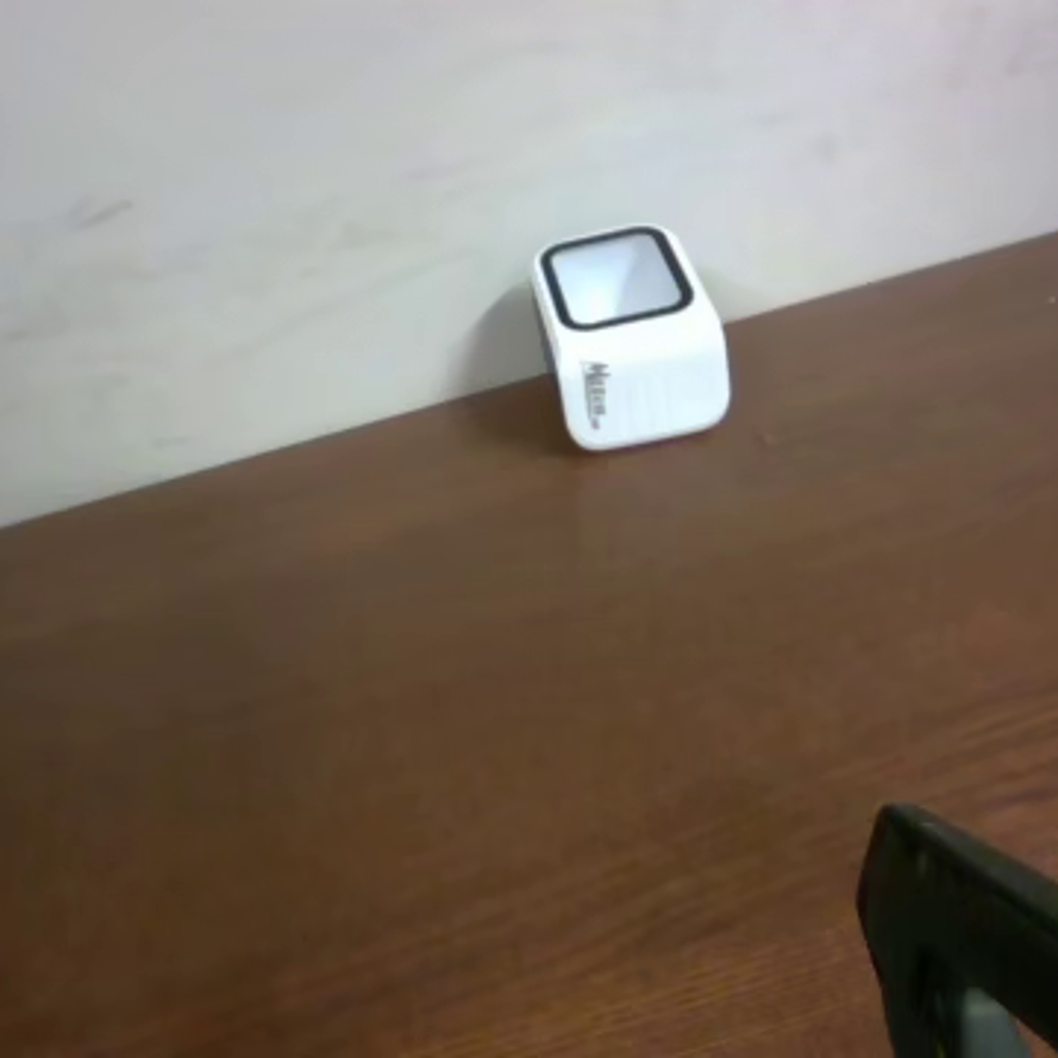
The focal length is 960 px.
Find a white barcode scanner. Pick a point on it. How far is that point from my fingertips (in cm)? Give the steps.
Where the fingertips would meet: at (388, 869), depth ≈ 9.5 cm
White barcode scanner: at (627, 318), depth ≈ 51.2 cm
Forward = object depth - fingertip depth = 51.2 - 9.5 = 41.7 cm
Right of the fingertips ≈ 12.4 cm
Down from the fingertips ≈ -14.8 cm
Total distance = √(forward² + right² + down²) = √(41.7² + 12.4² + (-14.8)²) = 46.0 cm
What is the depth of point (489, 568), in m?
0.46
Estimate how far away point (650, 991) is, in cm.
25.9
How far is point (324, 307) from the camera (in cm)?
60.2
